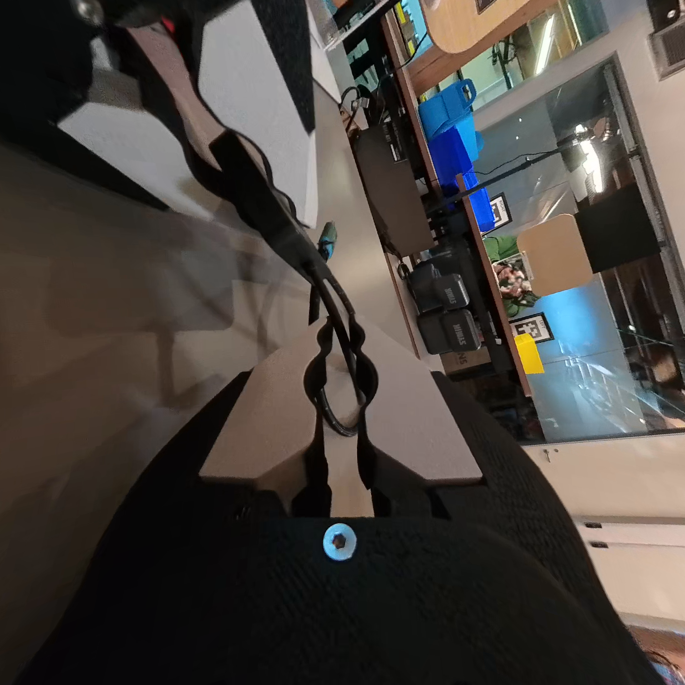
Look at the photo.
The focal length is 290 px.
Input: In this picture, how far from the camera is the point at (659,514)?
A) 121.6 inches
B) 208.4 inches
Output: A
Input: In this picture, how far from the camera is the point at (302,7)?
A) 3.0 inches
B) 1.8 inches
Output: A
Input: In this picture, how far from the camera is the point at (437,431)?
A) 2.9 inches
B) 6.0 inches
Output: A
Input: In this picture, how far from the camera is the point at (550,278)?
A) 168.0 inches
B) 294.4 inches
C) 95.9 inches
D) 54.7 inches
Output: D
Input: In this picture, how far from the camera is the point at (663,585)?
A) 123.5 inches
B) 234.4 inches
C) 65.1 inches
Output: A
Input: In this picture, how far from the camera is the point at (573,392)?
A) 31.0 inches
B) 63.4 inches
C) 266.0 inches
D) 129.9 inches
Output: D
